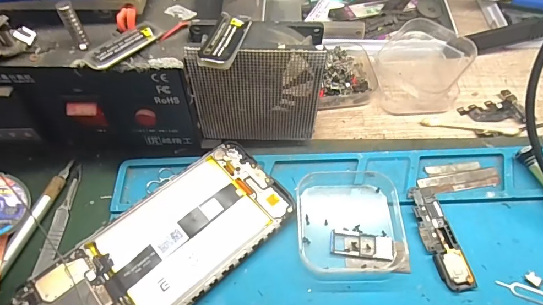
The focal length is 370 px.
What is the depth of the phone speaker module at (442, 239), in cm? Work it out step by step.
Endpoints: (413, 187), (464, 291)
Real span ≈ 7.2 cm
Span in the image = sqrt((464 - 413)^2 + (291 - 187)^2) = 116 px
Depth = focal length * real span / span in the image = 370 * 7.2 / 116 = 23.0 cm
